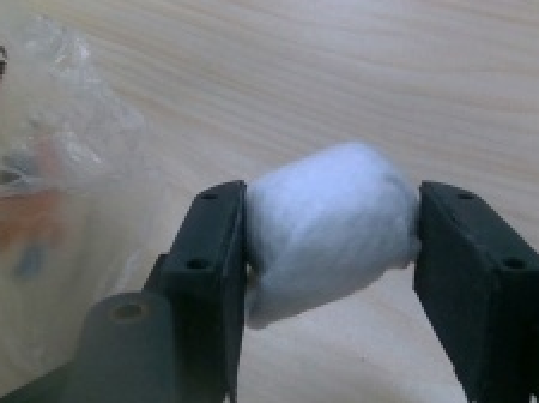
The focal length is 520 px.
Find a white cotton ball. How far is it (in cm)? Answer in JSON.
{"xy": [331, 209], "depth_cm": 9.4}
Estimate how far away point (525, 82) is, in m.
0.225
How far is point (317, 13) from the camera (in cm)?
27.3
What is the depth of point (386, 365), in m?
0.169
